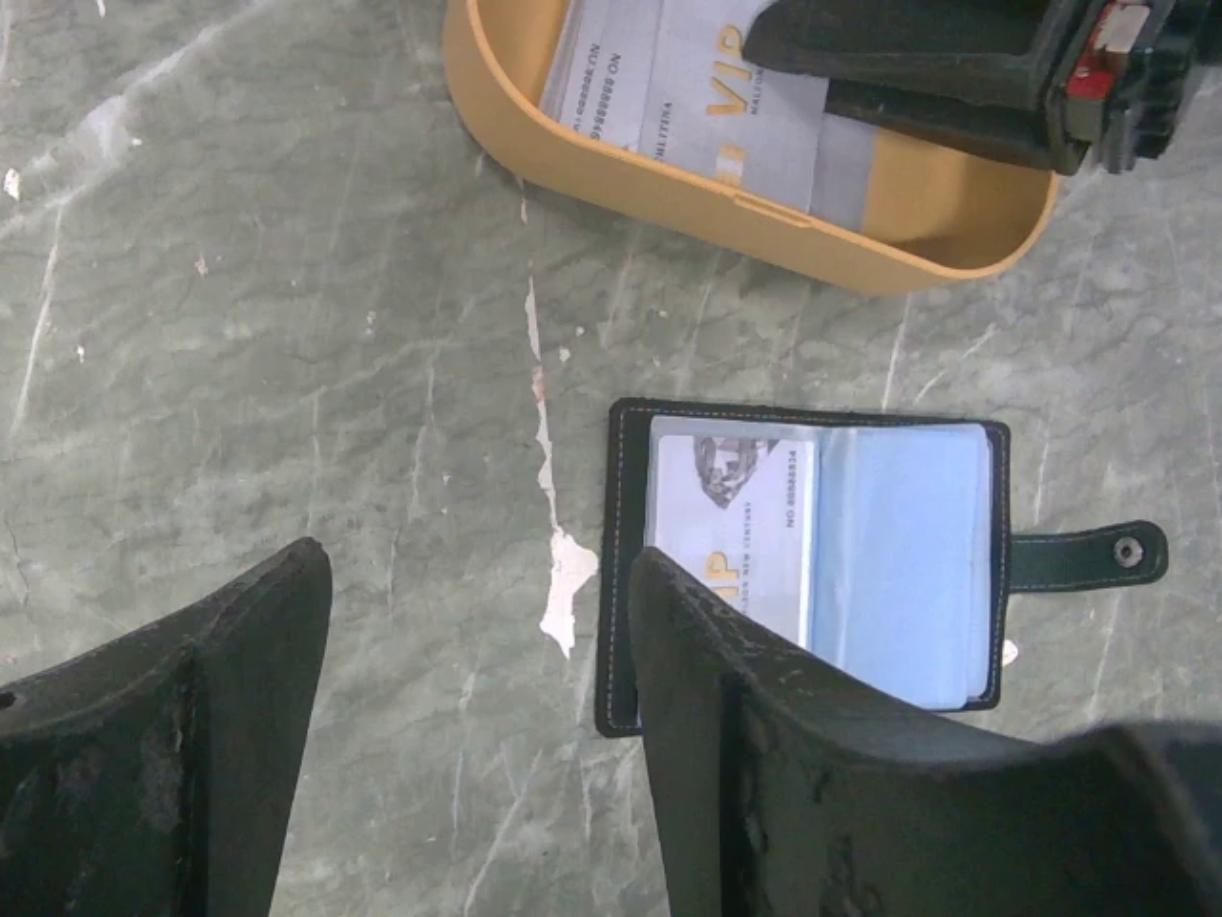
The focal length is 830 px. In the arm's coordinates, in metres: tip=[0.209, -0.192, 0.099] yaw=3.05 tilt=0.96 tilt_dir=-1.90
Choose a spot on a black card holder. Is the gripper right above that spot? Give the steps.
Black card holder: pixel (1117, 554)
Where the gripper would land: (388, 532)
Error right in the picture ≈ 0.280 m
Error up in the picture ≈ -0.009 m
Picture right, in the arm's axes = (cos(yaw), sin(yaw)) = (cos(3.05), sin(3.05)) = (-0.996, 0.091)
Picture up, in the arm's axes = (-sin(yaw), cos(yaw)) = (-0.091, -0.996)
Move = error right · picture right + error up · picture up = 0.280 · (-0.996, 0.091) + (-0.009) · (-0.091, -0.996) = (-0.278, 0.034) m
Target = tip + move = (0.209, -0.192) + (-0.278, 0.034) = (-0.069, -0.158) m
Distance to move = √((-0.278)² + 0.034²) = 0.280 m
Lined up (within 0.02 m)? 0.280 ≥ 0.02, so no
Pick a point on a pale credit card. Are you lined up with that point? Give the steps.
Pale credit card: pixel (736, 482)
Where the gripper would land: (388, 532)
Error right in the picture ≈ 0.107 m
Error up in the picture ≈ 0.016 m
Picture right, in the arm's axes = (cos(yaw), sin(yaw)) = (cos(3.05), sin(3.05)) = (-0.996, 0.091)
Picture up, in the arm's axes = (-sin(yaw), cos(yaw)) = (-0.091, -0.996)
Move = error right · picture right + error up · picture up = 0.107 · (-0.996, 0.091) + 0.016 · (-0.091, -0.996) = (-0.108, -0.006) m
Target = tip + move = (0.209, -0.192) + (-0.108, -0.006) = (0.101, -0.198) m
Distance to move = √((-0.108)² + (-0.006)²) = 0.108 m
Lined up (within 0.02 m)? 0.108 ≥ 0.02, so no
